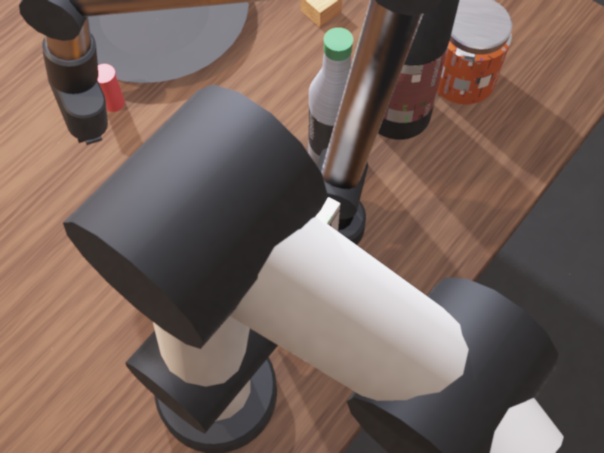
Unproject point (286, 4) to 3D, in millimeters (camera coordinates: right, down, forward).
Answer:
(-22, -314, 1169)

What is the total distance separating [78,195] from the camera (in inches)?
40.65

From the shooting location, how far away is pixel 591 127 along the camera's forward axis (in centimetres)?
107.7

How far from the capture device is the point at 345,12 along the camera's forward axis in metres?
1.16

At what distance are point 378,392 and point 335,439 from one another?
0.40 meters

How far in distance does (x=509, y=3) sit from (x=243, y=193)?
0.86 m

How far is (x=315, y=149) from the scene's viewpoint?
1004mm

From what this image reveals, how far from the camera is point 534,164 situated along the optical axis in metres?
1.05

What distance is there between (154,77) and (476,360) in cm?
70.1

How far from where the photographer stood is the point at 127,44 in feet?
3.72

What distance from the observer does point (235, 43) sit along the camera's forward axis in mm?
1139

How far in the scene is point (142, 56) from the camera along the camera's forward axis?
112.4 cm

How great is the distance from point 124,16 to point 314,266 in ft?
2.63

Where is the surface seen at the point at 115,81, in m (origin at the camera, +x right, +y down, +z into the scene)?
(-0.236, -0.184, 1.046)

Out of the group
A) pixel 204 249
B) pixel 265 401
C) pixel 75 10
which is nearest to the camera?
pixel 204 249

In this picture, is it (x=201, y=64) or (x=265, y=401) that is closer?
(x=265, y=401)

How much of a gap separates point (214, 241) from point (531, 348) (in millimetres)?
241

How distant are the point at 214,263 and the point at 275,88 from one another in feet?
2.35

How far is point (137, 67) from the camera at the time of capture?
1106 mm

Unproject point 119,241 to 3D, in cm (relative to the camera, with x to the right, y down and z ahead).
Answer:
(-9.0, 0.7, 40.5)

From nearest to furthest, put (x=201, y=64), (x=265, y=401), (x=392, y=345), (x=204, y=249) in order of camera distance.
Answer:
(x=204, y=249) < (x=392, y=345) < (x=265, y=401) < (x=201, y=64)

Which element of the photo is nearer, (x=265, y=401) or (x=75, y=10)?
(x=75, y=10)

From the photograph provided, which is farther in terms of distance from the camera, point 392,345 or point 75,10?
point 75,10
